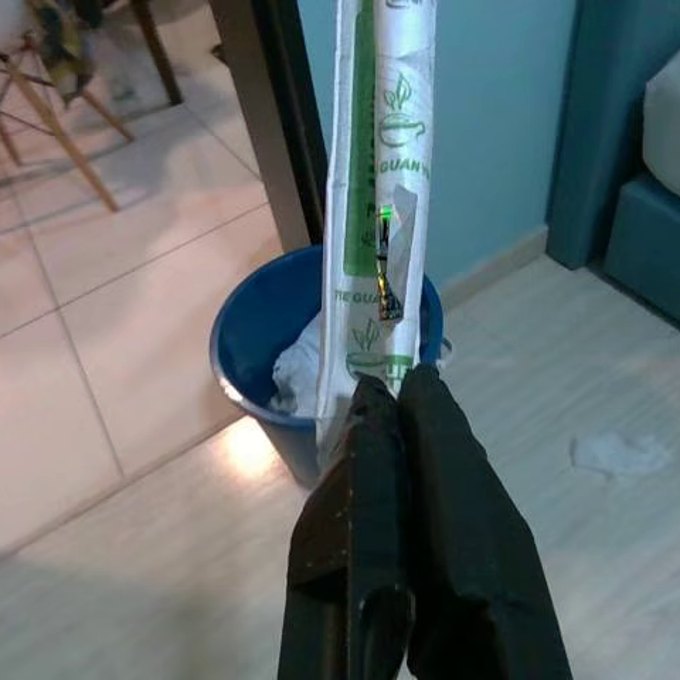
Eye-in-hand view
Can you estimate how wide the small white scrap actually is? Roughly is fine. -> 6 cm
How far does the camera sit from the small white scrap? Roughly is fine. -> 83 cm
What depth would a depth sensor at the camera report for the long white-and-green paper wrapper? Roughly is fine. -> 12 cm
